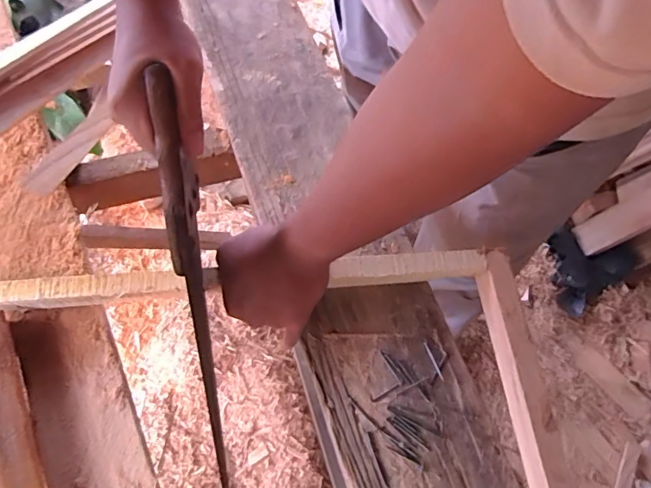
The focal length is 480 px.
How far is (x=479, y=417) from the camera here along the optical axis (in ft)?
1.613

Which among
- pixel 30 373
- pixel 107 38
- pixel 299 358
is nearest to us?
pixel 30 373

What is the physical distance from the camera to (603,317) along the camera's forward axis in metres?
1.184

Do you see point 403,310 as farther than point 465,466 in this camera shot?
Yes

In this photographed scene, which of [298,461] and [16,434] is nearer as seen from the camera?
[16,434]

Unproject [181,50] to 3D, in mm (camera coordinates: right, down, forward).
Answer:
(-111, -150, 367)

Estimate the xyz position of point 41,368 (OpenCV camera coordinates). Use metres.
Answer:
(-0.296, 0.130, 0.484)

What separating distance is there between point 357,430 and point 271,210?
255 millimetres

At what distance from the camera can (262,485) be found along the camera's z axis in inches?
33.60

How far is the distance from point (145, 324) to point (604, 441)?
1004 millimetres

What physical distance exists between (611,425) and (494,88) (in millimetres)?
1119

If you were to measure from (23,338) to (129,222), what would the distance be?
25.86 inches

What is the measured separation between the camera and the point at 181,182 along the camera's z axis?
38.5 centimetres

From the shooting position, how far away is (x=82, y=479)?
1.465ft

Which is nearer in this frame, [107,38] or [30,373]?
[30,373]

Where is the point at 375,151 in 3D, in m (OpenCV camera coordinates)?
(0.032, -0.061, 0.322)

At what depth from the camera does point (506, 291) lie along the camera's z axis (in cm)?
50.2

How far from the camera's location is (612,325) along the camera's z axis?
118.6 cm

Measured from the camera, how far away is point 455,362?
508 millimetres

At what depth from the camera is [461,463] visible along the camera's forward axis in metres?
0.474

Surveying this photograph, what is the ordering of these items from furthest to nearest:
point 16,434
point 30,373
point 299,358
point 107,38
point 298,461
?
point 298,461
point 107,38
point 299,358
point 30,373
point 16,434

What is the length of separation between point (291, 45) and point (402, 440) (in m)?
0.511

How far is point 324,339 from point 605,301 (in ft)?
3.090
